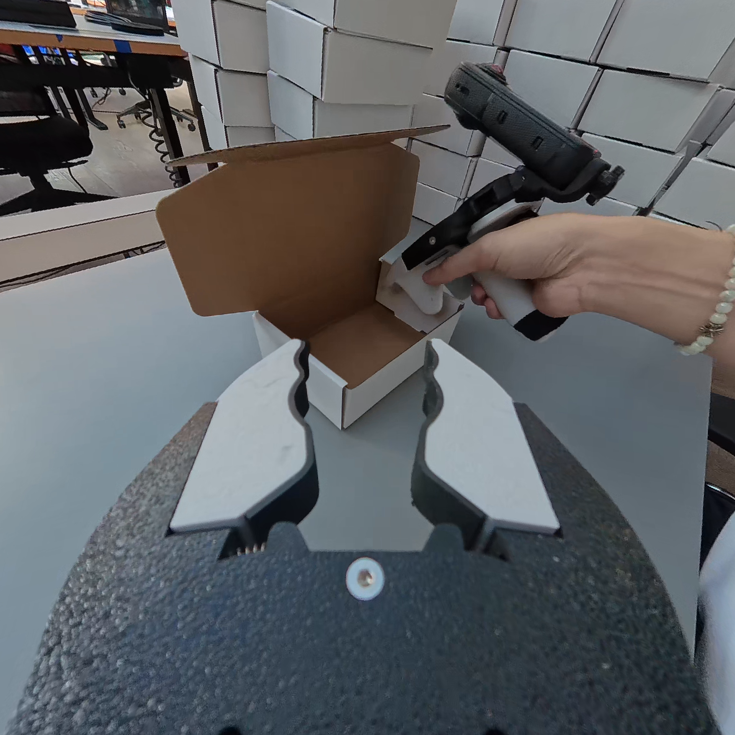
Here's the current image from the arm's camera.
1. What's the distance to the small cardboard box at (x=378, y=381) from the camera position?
23.2 centimetres.
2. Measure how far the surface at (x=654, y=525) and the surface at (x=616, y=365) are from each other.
Roughly 17.7 centimetres.
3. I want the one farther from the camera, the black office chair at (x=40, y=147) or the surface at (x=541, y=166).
I think the black office chair at (x=40, y=147).
